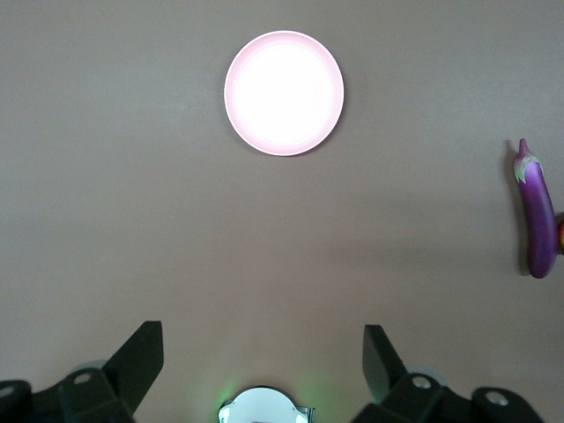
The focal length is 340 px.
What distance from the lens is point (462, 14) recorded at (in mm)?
545

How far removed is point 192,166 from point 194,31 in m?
0.229

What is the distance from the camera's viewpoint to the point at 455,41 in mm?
555

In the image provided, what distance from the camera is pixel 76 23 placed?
58.0cm

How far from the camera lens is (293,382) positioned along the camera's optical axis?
2.315 ft

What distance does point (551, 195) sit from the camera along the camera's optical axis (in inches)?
23.62

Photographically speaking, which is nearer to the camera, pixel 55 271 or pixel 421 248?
pixel 421 248

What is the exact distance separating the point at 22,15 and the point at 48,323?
0.585m

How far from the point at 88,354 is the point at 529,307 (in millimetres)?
893

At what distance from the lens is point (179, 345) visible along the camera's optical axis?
703mm

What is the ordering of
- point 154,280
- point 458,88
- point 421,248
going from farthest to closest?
point 154,280 > point 421,248 > point 458,88

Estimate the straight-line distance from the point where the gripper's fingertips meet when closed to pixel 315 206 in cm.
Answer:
47.1

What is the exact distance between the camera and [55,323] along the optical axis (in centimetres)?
70.8

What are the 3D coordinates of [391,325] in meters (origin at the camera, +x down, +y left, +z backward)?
(0.216, -0.209, -0.666)

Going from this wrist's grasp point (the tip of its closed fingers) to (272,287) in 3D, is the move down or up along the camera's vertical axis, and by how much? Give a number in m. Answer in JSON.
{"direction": "down", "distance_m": 0.078}

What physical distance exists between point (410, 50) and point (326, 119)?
0.177 meters

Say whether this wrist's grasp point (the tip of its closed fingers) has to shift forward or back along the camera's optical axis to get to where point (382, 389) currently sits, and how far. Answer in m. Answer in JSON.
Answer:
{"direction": "back", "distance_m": 0.045}

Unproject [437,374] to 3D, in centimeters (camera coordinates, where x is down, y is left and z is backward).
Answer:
(31.8, -30.6, -67.8)

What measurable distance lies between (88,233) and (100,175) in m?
0.117

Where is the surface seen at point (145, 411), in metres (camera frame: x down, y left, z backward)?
(0.430, 0.305, -0.744)

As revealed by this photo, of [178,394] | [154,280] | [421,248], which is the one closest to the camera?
[421,248]

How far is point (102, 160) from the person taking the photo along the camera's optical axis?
628 millimetres

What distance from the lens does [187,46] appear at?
57.8cm

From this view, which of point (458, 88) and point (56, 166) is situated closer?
point (458, 88)

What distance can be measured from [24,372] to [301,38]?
884 millimetres

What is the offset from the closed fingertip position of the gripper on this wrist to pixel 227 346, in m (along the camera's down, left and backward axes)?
(0.207, 0.106, -0.532)

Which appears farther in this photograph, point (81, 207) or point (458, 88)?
point (81, 207)
